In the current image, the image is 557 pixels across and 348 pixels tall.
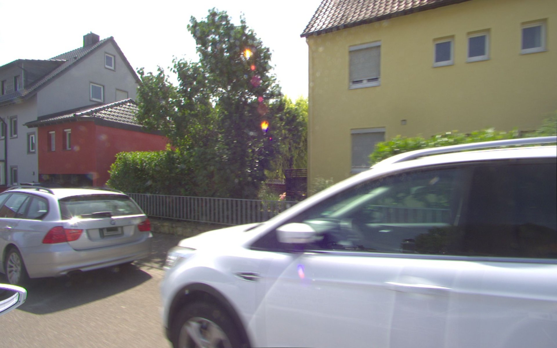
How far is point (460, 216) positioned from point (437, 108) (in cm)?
708

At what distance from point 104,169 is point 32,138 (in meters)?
7.71

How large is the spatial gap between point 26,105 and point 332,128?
20846mm

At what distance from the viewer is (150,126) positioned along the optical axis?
8.61 metres

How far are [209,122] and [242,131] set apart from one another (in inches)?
113

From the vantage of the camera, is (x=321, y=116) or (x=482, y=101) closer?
(x=482, y=101)

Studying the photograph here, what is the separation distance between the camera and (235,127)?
7.48 metres

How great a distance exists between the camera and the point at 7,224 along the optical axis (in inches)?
165

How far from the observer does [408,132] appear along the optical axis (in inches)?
346

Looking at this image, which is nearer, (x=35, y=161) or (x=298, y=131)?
(x=298, y=131)

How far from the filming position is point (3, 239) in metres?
4.18

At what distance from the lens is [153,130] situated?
792 centimetres

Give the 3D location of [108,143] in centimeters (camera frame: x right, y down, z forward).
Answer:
(-936, -189, 1569)

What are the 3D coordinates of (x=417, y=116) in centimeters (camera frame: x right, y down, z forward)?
(422, -186, 871)

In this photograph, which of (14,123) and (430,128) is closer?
(430,128)

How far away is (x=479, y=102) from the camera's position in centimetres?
800

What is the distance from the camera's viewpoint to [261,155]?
29.6 feet

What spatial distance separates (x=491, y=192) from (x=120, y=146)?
1815cm

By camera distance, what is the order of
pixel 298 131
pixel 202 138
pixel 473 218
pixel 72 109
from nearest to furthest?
pixel 473 218
pixel 298 131
pixel 202 138
pixel 72 109

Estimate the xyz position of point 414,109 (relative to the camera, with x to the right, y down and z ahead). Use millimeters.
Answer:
(4172, -2068, 8735)

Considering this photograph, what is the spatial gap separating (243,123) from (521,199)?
19.9 ft

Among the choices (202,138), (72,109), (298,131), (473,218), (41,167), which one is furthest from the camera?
(72,109)

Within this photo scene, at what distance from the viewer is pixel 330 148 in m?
9.93
